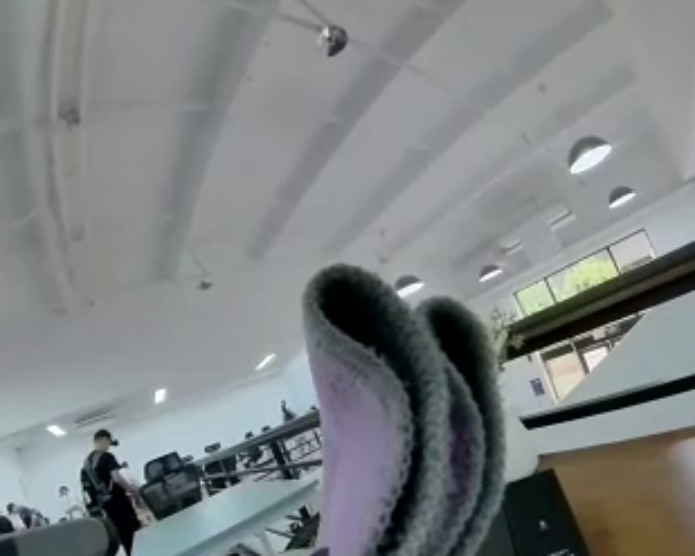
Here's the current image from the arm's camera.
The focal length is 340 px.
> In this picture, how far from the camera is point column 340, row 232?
5.91 m
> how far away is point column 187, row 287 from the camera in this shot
5.18 m
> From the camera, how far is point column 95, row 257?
3.89 m
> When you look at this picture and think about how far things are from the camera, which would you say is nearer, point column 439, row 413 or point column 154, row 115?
point column 439, row 413
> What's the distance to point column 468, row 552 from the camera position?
0.06 m
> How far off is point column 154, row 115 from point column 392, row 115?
2.51 m
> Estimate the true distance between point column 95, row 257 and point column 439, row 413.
4.96 m
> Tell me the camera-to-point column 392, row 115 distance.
4.07 m
